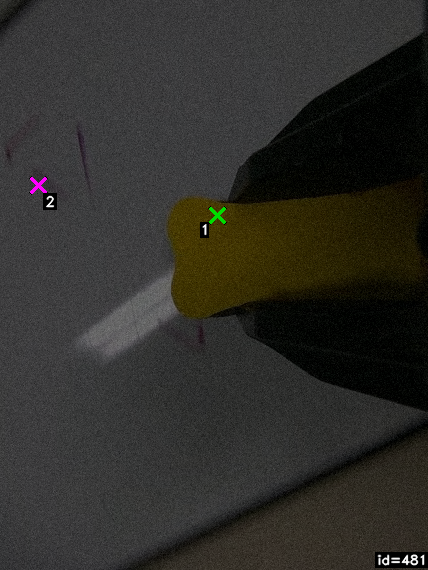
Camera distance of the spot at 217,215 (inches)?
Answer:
approx. 3.7 in
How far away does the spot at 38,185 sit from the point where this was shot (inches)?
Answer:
approx. 5.5 in
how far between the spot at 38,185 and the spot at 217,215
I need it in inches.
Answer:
approx. 3.4 in
